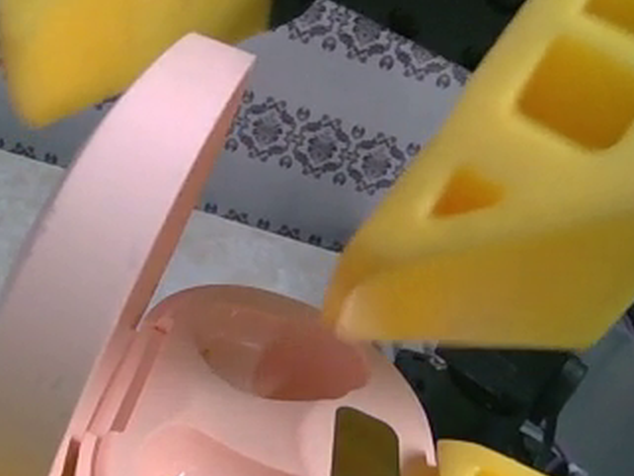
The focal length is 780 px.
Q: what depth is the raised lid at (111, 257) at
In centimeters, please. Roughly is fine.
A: 7 cm
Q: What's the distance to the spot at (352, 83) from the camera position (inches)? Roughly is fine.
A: 30 in
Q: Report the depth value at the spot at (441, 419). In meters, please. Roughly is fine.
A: 0.54 m
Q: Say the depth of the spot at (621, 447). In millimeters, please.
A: 666 mm
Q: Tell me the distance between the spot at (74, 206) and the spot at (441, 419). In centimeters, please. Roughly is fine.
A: 50 cm
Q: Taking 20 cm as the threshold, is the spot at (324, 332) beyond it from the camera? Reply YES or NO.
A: NO
